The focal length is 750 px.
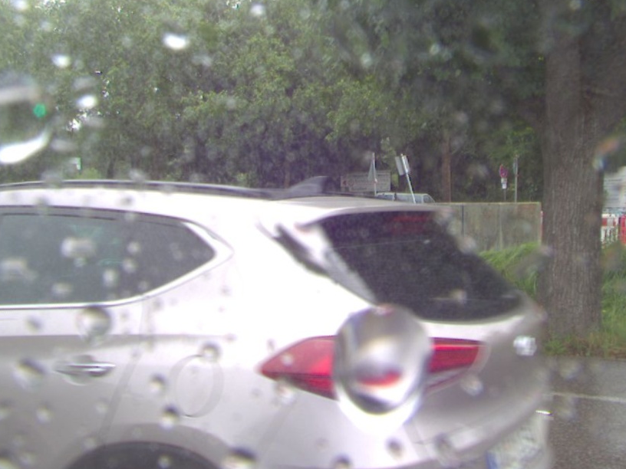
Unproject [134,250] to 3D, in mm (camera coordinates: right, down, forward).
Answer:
(-581, 49, 2436)

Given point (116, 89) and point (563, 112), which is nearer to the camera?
point (563, 112)

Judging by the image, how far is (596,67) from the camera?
7.66 metres

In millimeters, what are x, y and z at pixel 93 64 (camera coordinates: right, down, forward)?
(-16762, -12449, 56646)

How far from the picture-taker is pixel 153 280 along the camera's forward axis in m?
2.41

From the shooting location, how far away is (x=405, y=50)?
23.7ft

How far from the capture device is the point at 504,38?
724cm

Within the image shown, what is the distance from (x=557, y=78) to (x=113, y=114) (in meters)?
58.1

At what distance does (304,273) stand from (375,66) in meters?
6.22

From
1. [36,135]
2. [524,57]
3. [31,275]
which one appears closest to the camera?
[31,275]

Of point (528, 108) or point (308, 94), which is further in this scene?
point (308, 94)

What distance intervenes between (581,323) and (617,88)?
2.33 meters

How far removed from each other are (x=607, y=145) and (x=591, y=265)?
1182 mm

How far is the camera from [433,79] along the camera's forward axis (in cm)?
811

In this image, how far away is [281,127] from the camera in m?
45.6

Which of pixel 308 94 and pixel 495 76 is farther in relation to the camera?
pixel 308 94

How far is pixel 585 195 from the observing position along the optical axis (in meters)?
7.65

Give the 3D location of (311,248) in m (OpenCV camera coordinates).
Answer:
(-0.01, 0.04, 2.23)

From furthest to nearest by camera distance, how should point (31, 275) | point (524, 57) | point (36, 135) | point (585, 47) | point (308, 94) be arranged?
point (308, 94) → point (36, 135) → point (585, 47) → point (524, 57) → point (31, 275)

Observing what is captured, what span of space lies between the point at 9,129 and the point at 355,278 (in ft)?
139

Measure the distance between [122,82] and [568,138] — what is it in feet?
153

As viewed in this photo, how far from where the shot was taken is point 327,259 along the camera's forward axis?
2.18 m

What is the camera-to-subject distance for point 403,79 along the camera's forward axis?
314 inches
